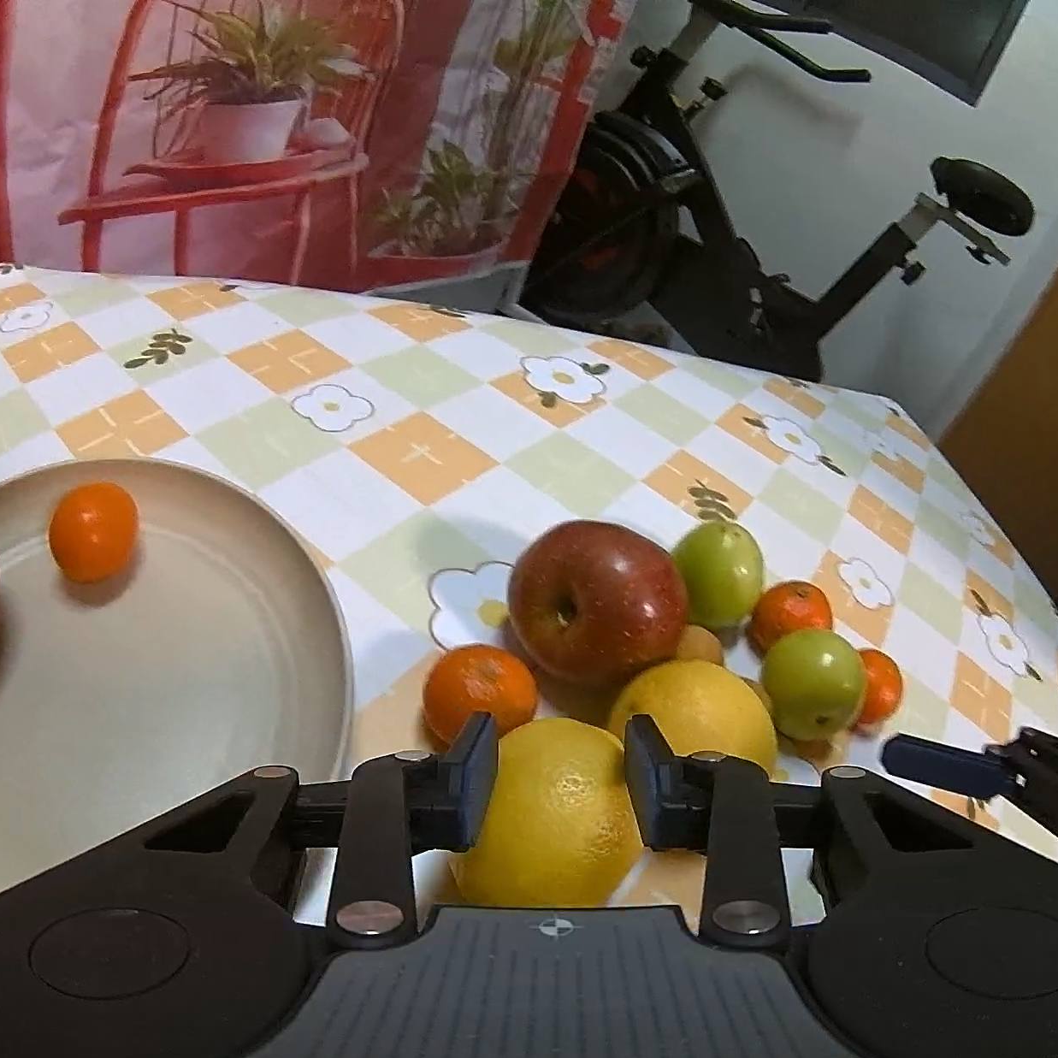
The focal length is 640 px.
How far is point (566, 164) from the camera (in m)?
1.096
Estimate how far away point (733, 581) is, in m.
0.268
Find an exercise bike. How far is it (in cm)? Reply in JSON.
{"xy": [611, 252], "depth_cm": 126.0}
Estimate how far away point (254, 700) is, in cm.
19.6
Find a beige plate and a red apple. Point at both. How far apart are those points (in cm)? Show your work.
Beige plate: at (111, 700), depth ≈ 17.7 cm
Red apple: at (596, 596), depth ≈ 21.6 cm
Gap in the image plane ≈ 16.9 cm
Depth gap = 21.6 - 17.7 = 3.9 cm
Distance = sqrt(gap in the image plane^2 + depth gap^2) = sqrt(16.9^2 + 3.9^2) = 17.3 cm
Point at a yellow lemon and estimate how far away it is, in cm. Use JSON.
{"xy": [700, 704], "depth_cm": 19.6}
